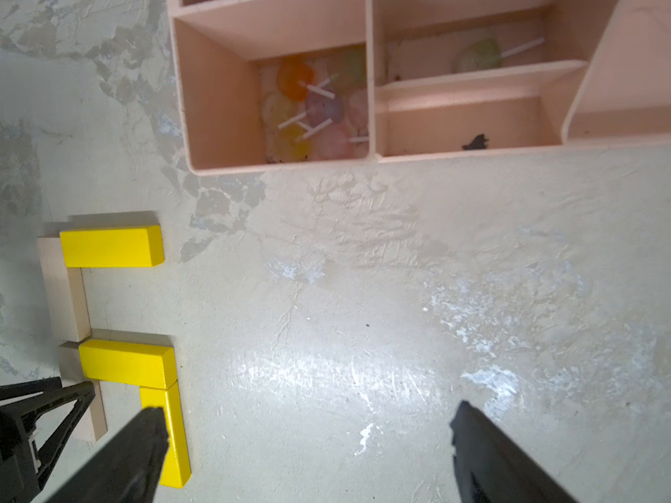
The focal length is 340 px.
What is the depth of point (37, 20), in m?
0.280
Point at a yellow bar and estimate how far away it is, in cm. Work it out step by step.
Location: (105, 248)
Opposite edges: (111, 229), (113, 267)
Size in the image = √((113 - 111)² + (267 - 229)²) = 38 px
Actual size ≈ 3.0 cm
Depth = focal length · actual size / size in the image = 340 · 3.0 / 38 = 26.8 cm
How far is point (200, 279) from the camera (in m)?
0.280
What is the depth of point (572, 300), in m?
0.207
